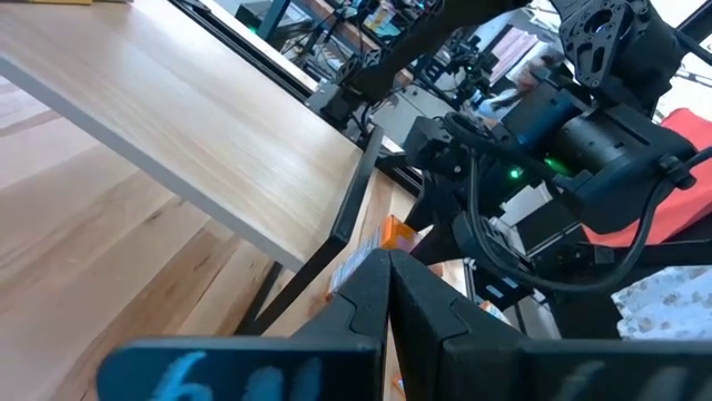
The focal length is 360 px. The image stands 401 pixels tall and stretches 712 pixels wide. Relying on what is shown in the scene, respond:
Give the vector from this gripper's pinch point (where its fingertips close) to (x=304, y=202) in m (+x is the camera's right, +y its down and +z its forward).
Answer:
(-0.051, -0.020, 0.160)

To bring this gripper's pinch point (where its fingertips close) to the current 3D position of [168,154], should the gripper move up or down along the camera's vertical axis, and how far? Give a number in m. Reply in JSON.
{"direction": "up", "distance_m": 0.049}

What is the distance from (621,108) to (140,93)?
33.3 cm

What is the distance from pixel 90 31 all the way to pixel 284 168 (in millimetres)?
163

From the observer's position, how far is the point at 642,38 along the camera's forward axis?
9.68 inches

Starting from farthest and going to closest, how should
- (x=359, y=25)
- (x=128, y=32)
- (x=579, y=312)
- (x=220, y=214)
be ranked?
(x=579, y=312)
(x=359, y=25)
(x=128, y=32)
(x=220, y=214)

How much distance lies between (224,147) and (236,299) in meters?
0.167

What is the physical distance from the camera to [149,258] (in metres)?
0.326

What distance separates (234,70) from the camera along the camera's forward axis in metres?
0.341

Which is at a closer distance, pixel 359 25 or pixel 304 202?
pixel 304 202

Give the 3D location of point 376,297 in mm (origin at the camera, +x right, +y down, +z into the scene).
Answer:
(4, 19, 73)

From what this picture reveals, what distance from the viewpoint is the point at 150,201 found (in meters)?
0.367

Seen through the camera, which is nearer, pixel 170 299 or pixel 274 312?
pixel 274 312

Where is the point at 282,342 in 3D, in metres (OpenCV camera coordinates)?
(-0.007, 0.013, 0.035)

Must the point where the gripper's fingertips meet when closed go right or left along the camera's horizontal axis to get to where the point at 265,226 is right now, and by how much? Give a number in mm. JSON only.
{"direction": "left", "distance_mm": 69}

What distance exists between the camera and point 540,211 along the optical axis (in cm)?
361.6

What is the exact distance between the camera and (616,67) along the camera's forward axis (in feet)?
0.837

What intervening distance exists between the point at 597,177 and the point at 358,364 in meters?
0.254

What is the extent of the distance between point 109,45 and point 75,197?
0.149 m

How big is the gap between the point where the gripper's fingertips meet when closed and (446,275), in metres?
0.544

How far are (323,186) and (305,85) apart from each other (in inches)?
20.45

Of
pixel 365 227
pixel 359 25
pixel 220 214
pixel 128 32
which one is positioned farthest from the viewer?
pixel 359 25

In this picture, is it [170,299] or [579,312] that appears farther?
[579,312]

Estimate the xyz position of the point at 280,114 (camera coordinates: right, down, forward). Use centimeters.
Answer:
(-7.3, -8.4, 33.8)

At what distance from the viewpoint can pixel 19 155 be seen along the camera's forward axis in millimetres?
316

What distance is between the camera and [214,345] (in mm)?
34

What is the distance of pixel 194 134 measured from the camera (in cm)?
24.4
